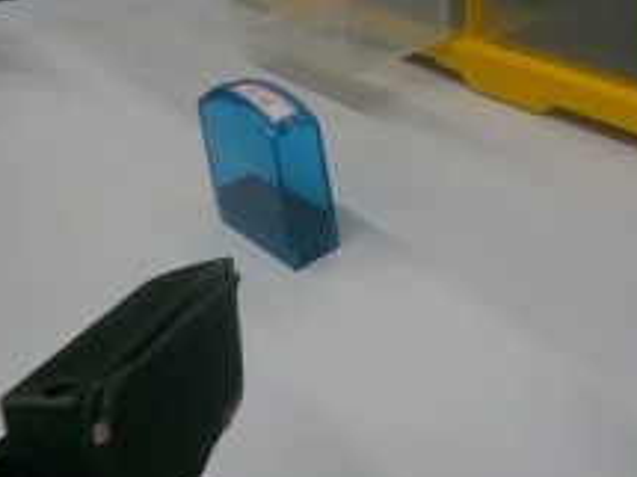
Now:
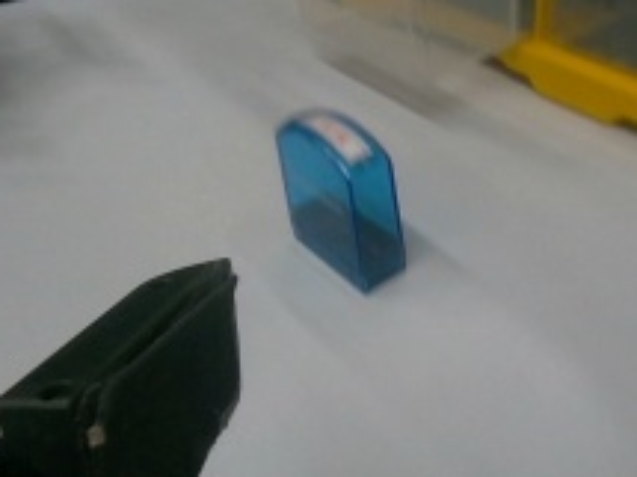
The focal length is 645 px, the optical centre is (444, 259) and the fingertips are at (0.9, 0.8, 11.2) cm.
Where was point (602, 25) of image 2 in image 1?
[533, 23]
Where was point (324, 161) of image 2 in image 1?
[249, 125]
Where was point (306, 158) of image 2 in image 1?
[230, 125]
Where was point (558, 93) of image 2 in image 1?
[491, 86]
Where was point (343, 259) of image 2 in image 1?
[272, 236]
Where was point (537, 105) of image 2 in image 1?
[471, 100]
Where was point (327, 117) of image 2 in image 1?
[253, 84]
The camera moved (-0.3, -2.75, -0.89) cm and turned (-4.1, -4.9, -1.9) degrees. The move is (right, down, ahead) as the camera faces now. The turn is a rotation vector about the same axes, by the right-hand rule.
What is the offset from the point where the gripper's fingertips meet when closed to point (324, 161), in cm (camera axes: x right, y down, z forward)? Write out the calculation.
Same point in image 1: (249, 125)
Lens distortion: small
Without the rotation = (249, 125) rotated by (4.1, 4.9, 1.9) degrees = (310, 74)
Shift in y = 74 − 161 = -87 px
Pixels from centre = 74 − 259 = -185 px
Depth = (focal length × move down − pixels from centre × move ahead) ÷ shift = (645 × (-2.75) − (-185) × (-0.89)) ÷ (-87) = (-1773.75 − 164.65) ÷ (-87) = -1938.4 ÷ (-87) = 22.3 cm
Right of the camera = (x − centre x) × depth ÷ focal length = (324 − 444) × 22.3 ÷ 645 = -4.1 cm
Down from the camera = (y − centre y) × depth ÷ focal length = (161 − 259) × 22.3 ÷ 645 = -3.4 cm
From the fingertips = (right, down, depth) − fingertips = (-4.1, -3.4, 22.3) − (0.9, 0.8, 11.2) = (-5.0, -4.2, 11.1) cm
Between the fingers? no
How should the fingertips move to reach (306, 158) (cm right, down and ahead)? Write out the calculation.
Same point in image 1: (230, 125)
Lens distortion: small
Without the rotation = (230, 125) rotated by (4.1, 4.9, 1.9) degrees = (292, 74)
Shift in y = 74 − 158 = -84 px
Pixels from centre = 74 − 259 = -185 px
Depth = (focal length × move down − pixels from centre × move ahead) ÷ shift = (645 × (-2.75) − (-185) × (-0.89)) ÷ (-84) = (-1773.75 − 164.65) ÷ (-84) = -1938.4 ÷ (-84) = 23.1 cm
Right of the camera = (x − centre x) × depth ÷ focal length = (306 − 444) × 23.1 ÷ 645 = -4.9 cm
Down from the camera = (y − centre y) × depth ÷ focal length = (158 − 259) × 23.1 ÷ 645 = -3.6 cm
From the fingertips = (right, down, depth) − fingertips = (-4.9, -3.6, 23.1) − (0.9, 0.8, 11.2) = (-5.8, -4.4, 11.9) cm
Between the fingers? no
